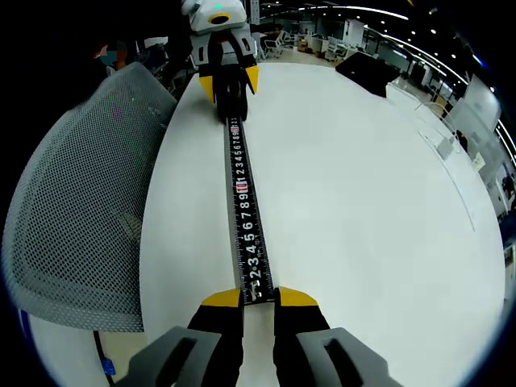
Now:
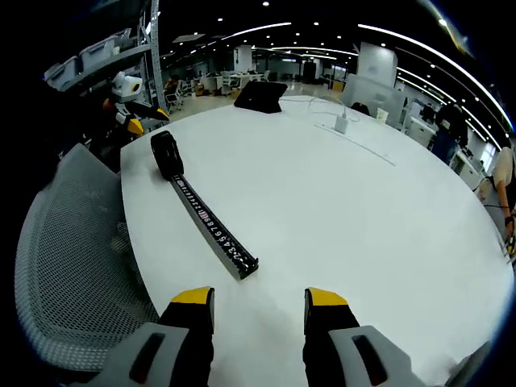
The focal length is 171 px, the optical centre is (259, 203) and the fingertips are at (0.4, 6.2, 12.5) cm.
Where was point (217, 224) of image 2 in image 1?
[252, 207]
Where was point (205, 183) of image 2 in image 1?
[262, 136]
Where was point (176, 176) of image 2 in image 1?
[234, 120]
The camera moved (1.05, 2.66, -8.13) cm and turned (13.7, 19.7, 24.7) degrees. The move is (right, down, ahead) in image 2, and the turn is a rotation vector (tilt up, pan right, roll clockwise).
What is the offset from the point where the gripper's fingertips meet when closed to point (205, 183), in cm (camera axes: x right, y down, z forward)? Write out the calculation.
Same point in image 1: (262, 136)
Lens distortion: too large to triangulate
Depth by eye ≈ 29.0 cm
Right of the camera ≈ -9.5 cm
Down from the camera ≈ -3.6 cm
From the fingertips = (right, down, depth) - fingertips = (-9.5, -3.6, 29.0) - (0.4, 6.2, 12.5) = (-9.9, -9.8, 16.5) cm
Would the fingertips close on that exact spot? no
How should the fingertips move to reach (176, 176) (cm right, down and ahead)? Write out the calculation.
Same point in image 1: (234, 120)
Lens distortion: too large to triangulate
Depth by eye ≈ 29.2 cm
Right of the camera ≈ -15.6 cm
Down from the camera ≈ -5.0 cm
From the fingertips = (right, down, depth) - fingertips = (-15.6, -5.0, 29.2) - (0.4, 6.2, 12.5) = (-16.0, -11.2, 16.7) cm
Would the fingertips close on that exact spot? no
